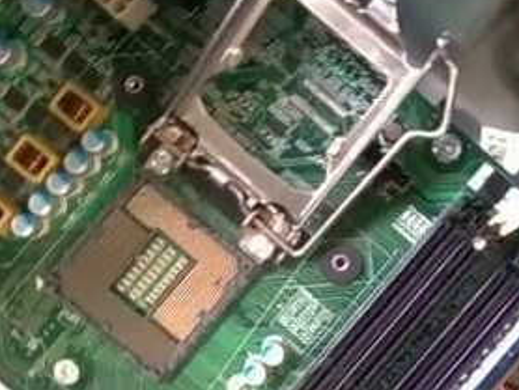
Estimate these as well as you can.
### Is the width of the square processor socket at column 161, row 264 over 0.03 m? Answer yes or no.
Yes.

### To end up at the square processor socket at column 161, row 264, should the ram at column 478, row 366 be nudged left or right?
Left.

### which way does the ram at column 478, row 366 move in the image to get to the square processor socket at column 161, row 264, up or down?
Up.

